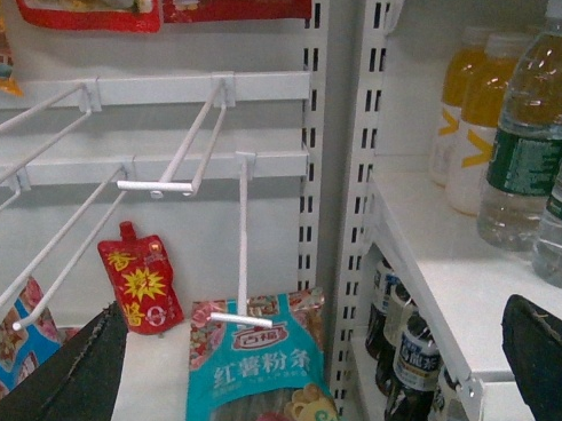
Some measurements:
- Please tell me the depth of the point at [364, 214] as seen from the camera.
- about 647 mm
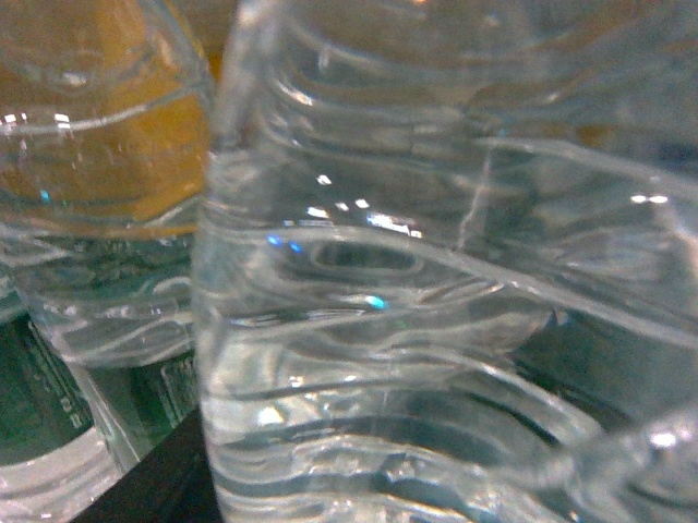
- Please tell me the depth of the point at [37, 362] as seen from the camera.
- about 123 mm
